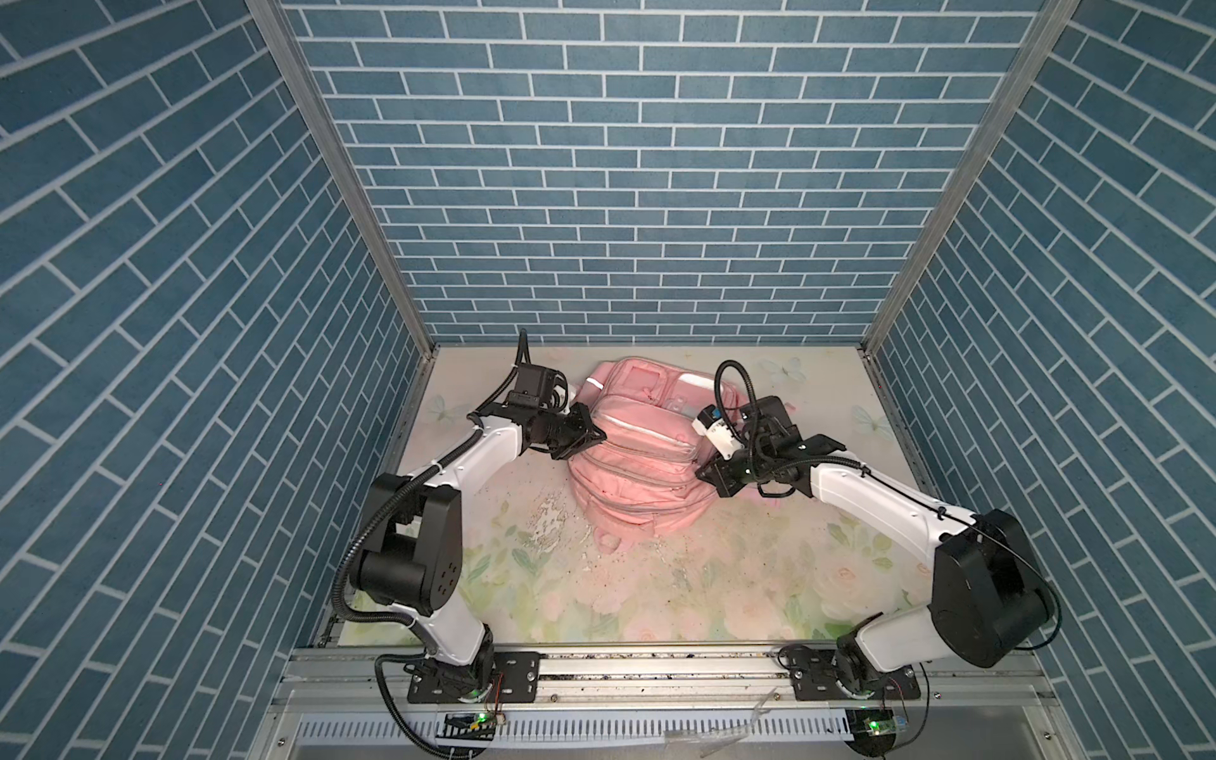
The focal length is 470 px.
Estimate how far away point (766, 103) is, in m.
0.823
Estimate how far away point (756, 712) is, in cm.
72.4
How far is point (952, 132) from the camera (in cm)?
86.4
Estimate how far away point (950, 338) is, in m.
0.973
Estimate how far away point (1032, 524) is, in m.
0.777
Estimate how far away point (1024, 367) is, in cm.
78.8
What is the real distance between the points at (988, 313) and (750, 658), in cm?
75.6
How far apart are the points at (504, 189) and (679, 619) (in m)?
0.884
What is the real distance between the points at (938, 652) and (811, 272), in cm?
81.3
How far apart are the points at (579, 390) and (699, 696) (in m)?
0.640
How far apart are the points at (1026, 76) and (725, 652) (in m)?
1.087
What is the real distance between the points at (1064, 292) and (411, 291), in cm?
126.8
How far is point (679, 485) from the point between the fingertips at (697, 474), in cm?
4.1
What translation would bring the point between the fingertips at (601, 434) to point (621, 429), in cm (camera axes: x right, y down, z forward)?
3.9, -1.1, 0.5
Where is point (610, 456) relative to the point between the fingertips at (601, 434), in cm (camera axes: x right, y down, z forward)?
1.9, 3.9, -1.7
